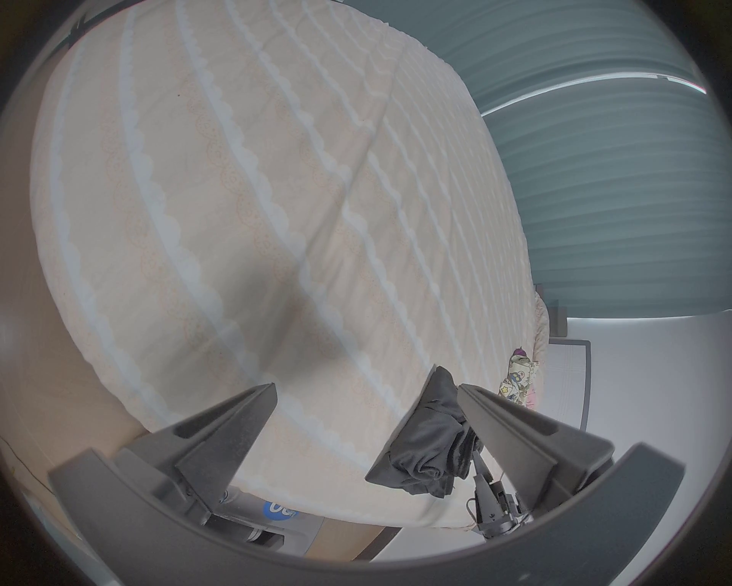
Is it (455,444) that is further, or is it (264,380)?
(455,444)

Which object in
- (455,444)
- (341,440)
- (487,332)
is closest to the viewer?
(341,440)

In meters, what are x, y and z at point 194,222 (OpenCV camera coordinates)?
(-0.117, -0.049, 0.105)

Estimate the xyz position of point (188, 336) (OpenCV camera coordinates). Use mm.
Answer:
(-117, 29, 102)

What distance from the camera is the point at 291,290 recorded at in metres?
0.15

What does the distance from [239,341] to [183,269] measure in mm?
63

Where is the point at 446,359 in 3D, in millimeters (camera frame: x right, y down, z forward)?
(130, 106, 297)

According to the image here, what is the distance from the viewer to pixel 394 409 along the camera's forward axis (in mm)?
221

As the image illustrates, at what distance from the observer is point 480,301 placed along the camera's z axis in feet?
1.30

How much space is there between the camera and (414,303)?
247 mm

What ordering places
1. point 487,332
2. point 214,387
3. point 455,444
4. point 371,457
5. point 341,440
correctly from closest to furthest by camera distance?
point 214,387 → point 341,440 → point 371,457 → point 455,444 → point 487,332

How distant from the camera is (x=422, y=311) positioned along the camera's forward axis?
25.7cm

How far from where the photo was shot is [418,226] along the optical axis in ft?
0.85

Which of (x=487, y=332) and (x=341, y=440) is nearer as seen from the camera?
(x=341, y=440)

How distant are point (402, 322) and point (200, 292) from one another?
19.9 cm

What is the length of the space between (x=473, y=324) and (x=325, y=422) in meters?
0.34

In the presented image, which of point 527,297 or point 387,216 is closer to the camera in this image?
point 387,216

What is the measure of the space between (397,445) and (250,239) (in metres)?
0.28

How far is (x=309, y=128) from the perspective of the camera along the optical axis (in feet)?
0.52

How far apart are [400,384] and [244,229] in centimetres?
22.9

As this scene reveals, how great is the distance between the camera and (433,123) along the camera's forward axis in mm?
328

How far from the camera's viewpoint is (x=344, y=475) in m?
0.17

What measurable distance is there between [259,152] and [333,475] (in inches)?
12.38
